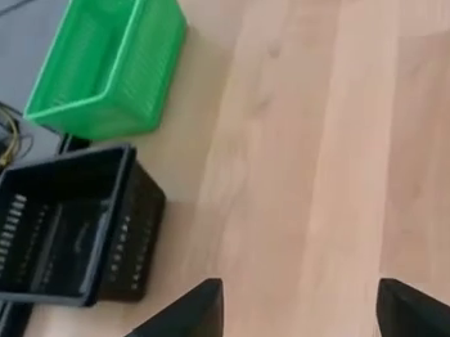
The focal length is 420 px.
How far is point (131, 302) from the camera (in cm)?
30.4
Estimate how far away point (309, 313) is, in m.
0.235
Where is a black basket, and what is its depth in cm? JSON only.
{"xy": [64, 245], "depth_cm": 35.9}
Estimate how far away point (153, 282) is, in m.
0.302
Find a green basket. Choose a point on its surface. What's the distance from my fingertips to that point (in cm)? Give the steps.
Where the fingertips would meet: at (303, 303), depth ~ 11.0 cm
Green basket: at (122, 57), depth ~ 31.9 cm
Forward = object depth - fingertip depth = 31.9 - 11.0 = 20.9 cm
Right of the fingertips ~ -11.9 cm
Down from the fingertips ~ -15.2 cm
Straight-line distance = sqrt(forward**2 + right**2 + down**2) = sqrt(20.9**2 + (-11.9)**2 + (-15.2)**2) = 28.5 cm
